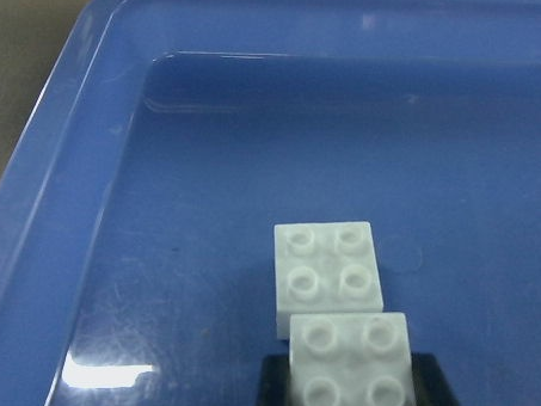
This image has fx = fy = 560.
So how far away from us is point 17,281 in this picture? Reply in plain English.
6.6 inches or so.

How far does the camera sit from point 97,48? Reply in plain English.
Somewhere near 9.0 inches.

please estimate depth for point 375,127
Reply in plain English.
It's about 9.4 inches away.

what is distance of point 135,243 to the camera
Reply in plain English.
Estimated at 8.0 inches.

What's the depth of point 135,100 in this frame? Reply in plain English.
9.8 inches from the camera.

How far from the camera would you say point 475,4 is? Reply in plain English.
Point 475,4 sits about 9.9 inches away.

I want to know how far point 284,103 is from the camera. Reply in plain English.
9.8 inches.

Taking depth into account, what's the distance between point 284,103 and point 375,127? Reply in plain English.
Looks like 1.7 inches.

